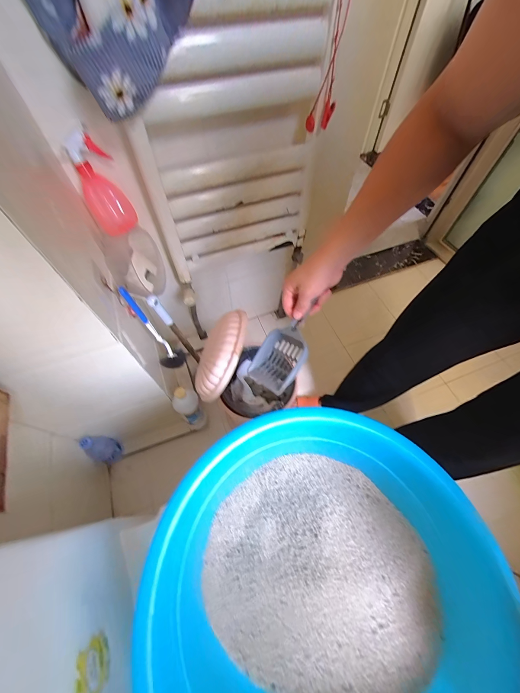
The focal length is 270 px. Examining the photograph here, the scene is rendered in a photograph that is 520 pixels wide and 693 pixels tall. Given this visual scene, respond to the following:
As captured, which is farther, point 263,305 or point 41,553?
point 263,305

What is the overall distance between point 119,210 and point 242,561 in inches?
29.74

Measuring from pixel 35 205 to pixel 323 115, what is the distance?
2.070 feet

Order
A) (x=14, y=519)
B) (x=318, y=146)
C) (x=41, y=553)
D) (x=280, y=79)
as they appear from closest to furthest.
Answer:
(x=41, y=553)
(x=280, y=79)
(x=318, y=146)
(x=14, y=519)

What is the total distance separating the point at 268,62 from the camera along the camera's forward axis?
52.0 cm

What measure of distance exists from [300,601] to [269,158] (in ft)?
2.895

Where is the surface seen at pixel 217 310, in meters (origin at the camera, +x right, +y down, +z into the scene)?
(-0.174, -0.146, 1.104)

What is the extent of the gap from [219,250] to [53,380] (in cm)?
54.4

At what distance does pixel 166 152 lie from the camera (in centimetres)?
58.0

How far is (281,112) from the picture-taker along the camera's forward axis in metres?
0.615

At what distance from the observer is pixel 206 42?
1.506 ft

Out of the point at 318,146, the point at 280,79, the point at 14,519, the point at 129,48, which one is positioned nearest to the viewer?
the point at 129,48

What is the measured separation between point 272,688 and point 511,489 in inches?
40.59

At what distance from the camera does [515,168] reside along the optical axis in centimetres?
118.4

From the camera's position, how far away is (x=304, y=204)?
2.606 ft

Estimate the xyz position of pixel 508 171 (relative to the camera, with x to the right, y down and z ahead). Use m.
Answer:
(1.101, -0.772, 1.197)

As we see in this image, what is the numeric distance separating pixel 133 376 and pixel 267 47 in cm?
73.0

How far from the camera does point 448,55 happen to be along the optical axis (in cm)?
160.6

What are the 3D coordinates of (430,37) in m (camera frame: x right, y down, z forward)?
(0.954, -1.731, 1.516)

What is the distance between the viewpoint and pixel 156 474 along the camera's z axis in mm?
1036

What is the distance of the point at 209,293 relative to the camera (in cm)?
101.0

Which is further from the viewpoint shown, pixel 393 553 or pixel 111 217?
pixel 111 217

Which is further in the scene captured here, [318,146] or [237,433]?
[318,146]
